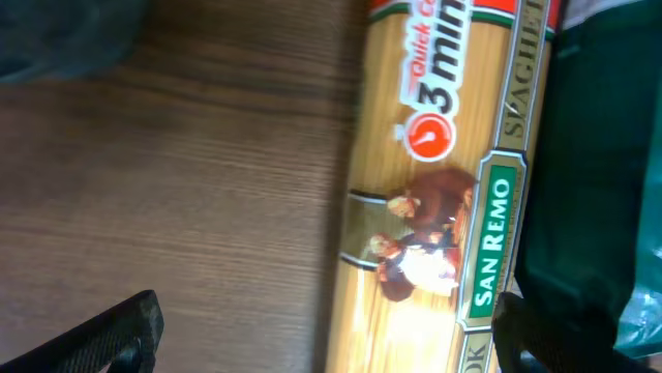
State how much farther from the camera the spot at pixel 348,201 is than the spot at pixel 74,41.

4.2 cm

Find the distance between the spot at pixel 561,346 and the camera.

6.8 cm

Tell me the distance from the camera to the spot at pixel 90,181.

15.8 cm

